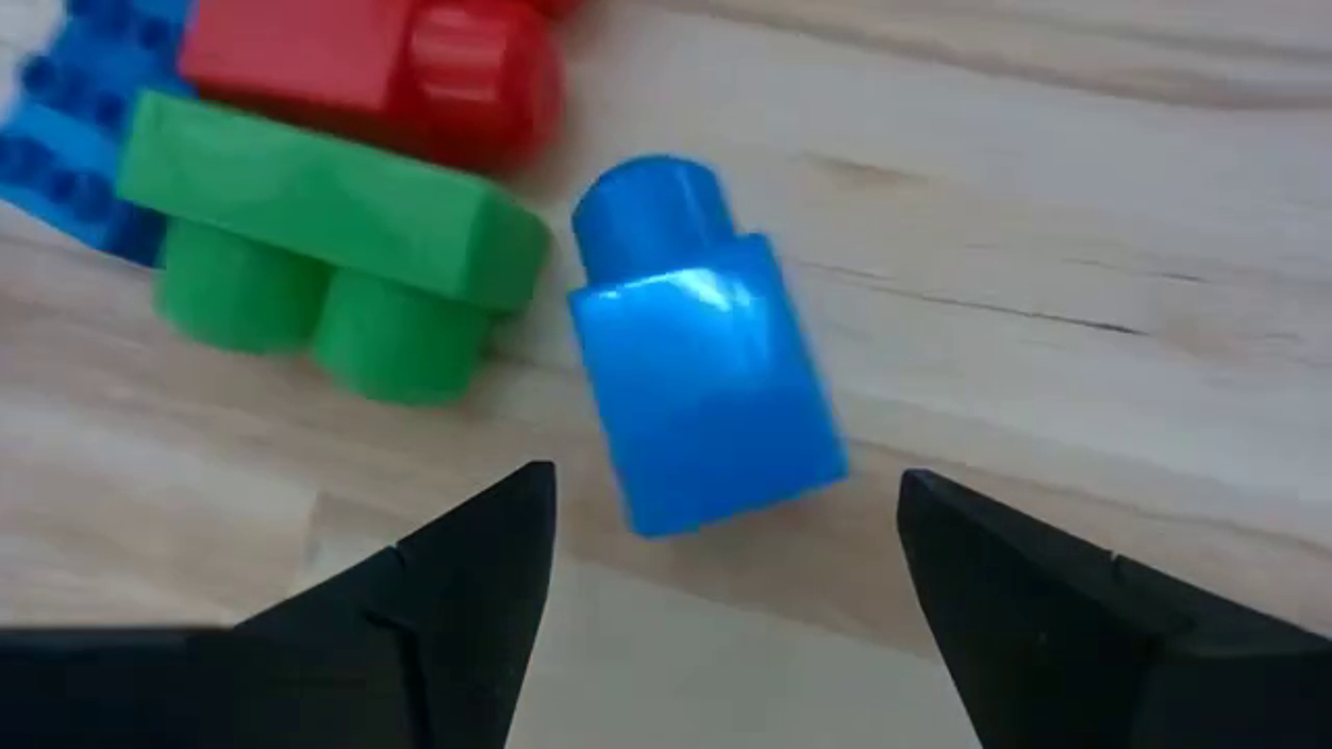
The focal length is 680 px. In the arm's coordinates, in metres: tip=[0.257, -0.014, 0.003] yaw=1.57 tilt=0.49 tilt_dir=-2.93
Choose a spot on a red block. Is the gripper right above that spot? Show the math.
Red block: at (419, 75)
Spot straight below the gripper: (732, 492)
Offset right in the image ≈ -0.050 m
Offset up in the image ≈ 0.069 m
Image right, in the arm's axes = (cos(yaw), sin(yaw)) = (cos(1.57), sin(1.57)) = (0.001, 1.000)
Image up, in the arm's axes = (-sin(yaw), cos(yaw)) = (-1.000, 0.001)
Move = offset right × image right + offset up × image up = -0.050 × (0.001, 1.000) + 0.069 × (-1.000, 0.001) = (-0.069, -0.050) m
Target = tip + move = (0.257, -0.014) + (-0.069, -0.050) = (0.188, -0.064) m
Length of the move = √((-0.069)² + (-0.050)²) = 0.085 m
Lined up (within 0.02 m)? 0.085 ≥ 0.02, so no
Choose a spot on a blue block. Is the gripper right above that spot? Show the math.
Blue block: at (719, 425)
Spot straight below the gripper: (732, 492)
Offset right in the image ≈ -0.001 m
Offset up in the image ≈ 0.010 m
Image right, in the arm's axes = (cos(yaw), sin(yaw)) = (cos(1.57), sin(1.57)) = (0.001, 1.000)
Image up, in the arm's axes = (-sin(yaw), cos(yaw)) = (-1.000, 0.001)
Move = offset right × image right + offset up × image up = -0.001 × (0.001, 1.000) + 0.010 × (-1.000, 0.001) = (-0.010, -0.001) m
Target = tip + move = (0.257, -0.014) + (-0.010, -0.001) = (0.247, -0.015) m
Length of the move = √((-0.010)² + (-0.001)²) = 0.010 m
Lined up (within 0.02 m)? 0.010 < 0.02, so yes
